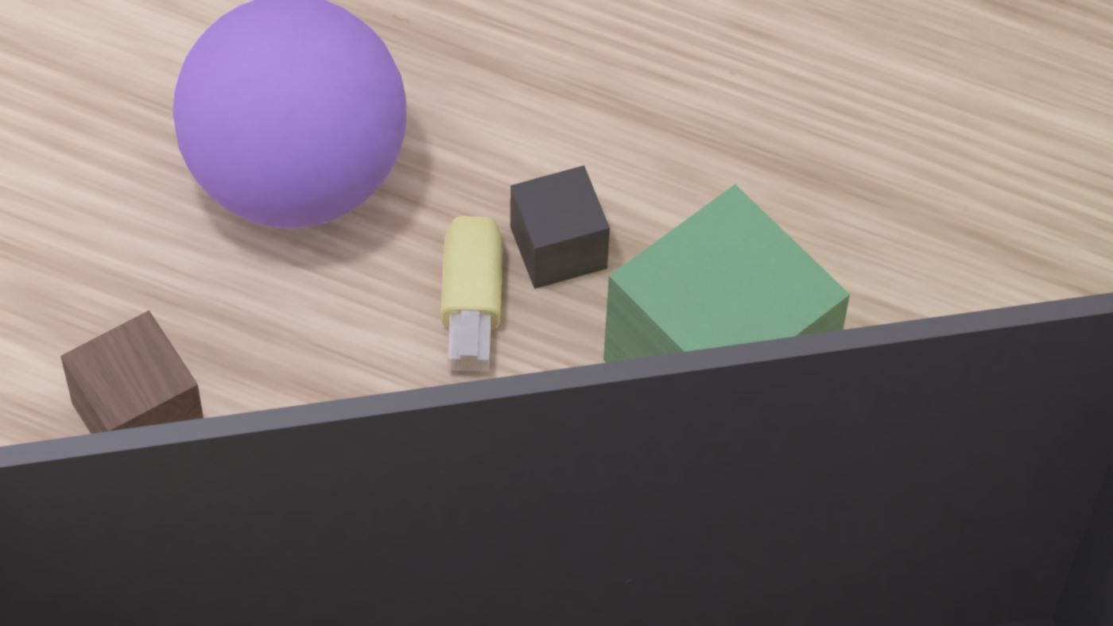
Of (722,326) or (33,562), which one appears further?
(722,326)

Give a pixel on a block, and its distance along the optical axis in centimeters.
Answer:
(559,226), 87.7 centimeters

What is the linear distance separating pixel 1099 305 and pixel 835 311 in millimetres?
153

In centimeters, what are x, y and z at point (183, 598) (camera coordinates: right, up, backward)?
(-9.0, -6.9, -74.0)

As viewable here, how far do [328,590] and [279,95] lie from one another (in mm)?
163

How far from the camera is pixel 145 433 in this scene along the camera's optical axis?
67.4 cm

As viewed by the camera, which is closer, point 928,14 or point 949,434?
point 949,434

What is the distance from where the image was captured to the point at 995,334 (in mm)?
694

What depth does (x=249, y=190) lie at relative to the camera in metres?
0.861

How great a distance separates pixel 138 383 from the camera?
843 millimetres

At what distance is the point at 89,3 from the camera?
94.1 cm

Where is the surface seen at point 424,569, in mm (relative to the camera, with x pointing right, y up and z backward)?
(-32, -62, -749)

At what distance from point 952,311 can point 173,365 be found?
225mm

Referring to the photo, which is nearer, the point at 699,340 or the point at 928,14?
the point at 699,340

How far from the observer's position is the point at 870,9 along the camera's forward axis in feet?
3.103

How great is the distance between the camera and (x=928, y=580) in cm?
80.5

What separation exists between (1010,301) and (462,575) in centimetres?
21.9

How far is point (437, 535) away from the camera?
734mm

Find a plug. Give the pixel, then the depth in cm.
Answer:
(471, 290), 87.7 cm
